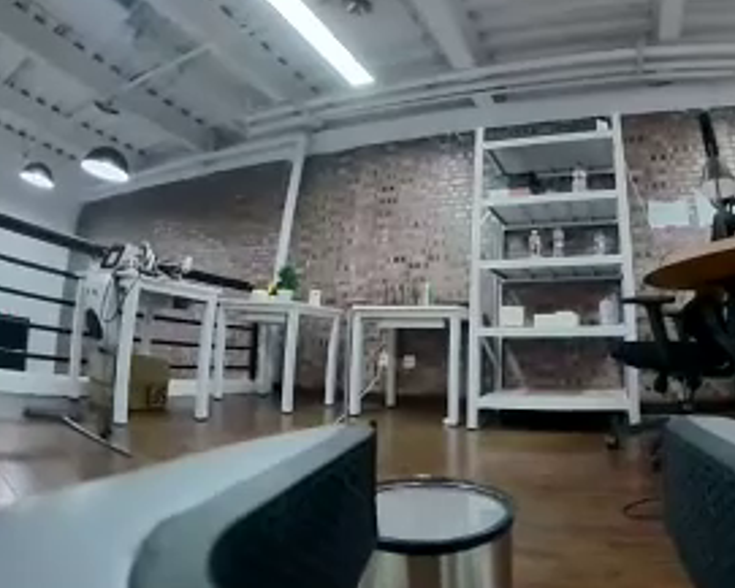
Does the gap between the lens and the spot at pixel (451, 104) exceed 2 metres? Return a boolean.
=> True
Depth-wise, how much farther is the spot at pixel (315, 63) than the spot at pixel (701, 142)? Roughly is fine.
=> 1.4 metres
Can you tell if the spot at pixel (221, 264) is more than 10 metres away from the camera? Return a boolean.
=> False
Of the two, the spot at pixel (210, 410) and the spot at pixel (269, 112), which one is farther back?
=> The spot at pixel (269, 112)
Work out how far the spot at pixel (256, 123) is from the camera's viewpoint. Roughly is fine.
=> 4.3 metres
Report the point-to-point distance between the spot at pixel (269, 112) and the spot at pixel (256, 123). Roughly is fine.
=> 0.5 metres
